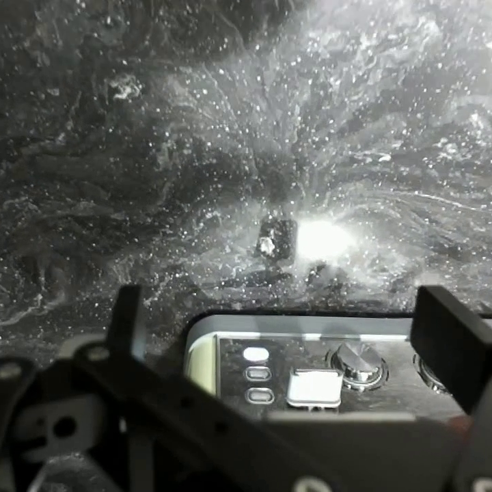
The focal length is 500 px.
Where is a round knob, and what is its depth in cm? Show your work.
Location: (357, 359)
Edge pixels: (345, 342), (373, 384)
Apparent size = sqrt((373 - 345)**2 + (384 - 342)**2) = 50 px
Physical size ~ 3.2 cm
Distance from the camera = focal length * physical size / apparent size = 500 * 3.2 / 50 = 32.0 cm
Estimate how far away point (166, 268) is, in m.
0.34
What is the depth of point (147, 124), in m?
0.29
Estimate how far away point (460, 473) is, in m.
0.07
